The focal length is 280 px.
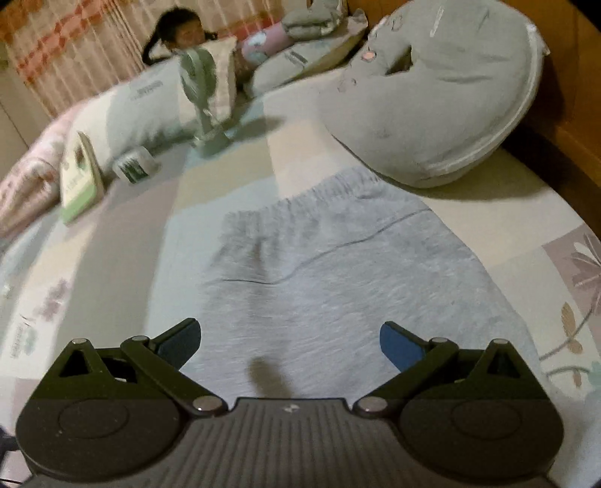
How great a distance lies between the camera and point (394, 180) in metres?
0.272

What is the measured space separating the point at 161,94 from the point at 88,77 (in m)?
2.125

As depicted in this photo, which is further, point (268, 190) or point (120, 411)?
point (268, 190)

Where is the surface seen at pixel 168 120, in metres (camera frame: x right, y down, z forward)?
(-0.283, -0.313, 0.533)

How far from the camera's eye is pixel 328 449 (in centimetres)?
4.5

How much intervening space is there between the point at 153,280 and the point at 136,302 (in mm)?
36

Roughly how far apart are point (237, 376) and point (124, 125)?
0.685m

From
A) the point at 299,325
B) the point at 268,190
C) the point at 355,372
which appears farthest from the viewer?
the point at 268,190

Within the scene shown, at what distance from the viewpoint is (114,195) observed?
55.5 centimetres

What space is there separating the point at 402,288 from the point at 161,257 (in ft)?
0.964

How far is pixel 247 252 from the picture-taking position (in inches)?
9.36

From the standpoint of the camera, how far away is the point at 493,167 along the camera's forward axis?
9.82 inches

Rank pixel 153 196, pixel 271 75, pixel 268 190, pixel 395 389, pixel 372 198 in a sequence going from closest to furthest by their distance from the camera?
pixel 395 389, pixel 372 198, pixel 268 190, pixel 153 196, pixel 271 75

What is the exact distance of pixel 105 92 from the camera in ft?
2.021

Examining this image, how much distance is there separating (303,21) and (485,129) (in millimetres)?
682

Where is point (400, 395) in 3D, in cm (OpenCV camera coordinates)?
(2.7, 3.5, 6.1)

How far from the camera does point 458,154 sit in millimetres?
195

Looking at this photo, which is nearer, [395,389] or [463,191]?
[395,389]

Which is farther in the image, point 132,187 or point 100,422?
point 132,187

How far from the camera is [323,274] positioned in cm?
20.1

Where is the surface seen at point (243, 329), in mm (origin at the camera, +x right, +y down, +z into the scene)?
(-36, 52, 196)

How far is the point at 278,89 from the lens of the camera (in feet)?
2.047

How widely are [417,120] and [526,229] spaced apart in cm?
14.5
